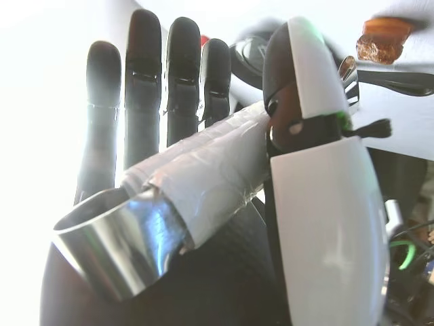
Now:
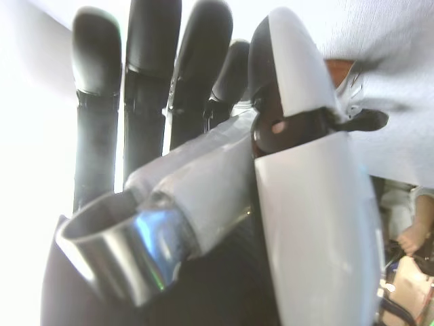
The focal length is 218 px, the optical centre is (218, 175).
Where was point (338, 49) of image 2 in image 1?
[400, 8]
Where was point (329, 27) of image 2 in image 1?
out of view
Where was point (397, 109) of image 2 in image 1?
out of view
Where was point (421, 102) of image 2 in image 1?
out of view
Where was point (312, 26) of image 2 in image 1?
out of view
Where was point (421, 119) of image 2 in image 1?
out of view
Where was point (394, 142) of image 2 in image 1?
out of view
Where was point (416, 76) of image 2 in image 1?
out of view
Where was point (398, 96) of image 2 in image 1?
out of view
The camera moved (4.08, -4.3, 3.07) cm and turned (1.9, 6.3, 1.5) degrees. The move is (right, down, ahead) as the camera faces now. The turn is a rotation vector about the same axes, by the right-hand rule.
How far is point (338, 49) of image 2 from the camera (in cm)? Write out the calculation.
In image 1: (400, 8)
Lens distortion: too large to triangulate
Depth by eye ≈ 17.2 cm
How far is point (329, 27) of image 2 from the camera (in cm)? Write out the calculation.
In image 1: out of view, so can't triangulate
Depth by eye ≈ 15.4 cm
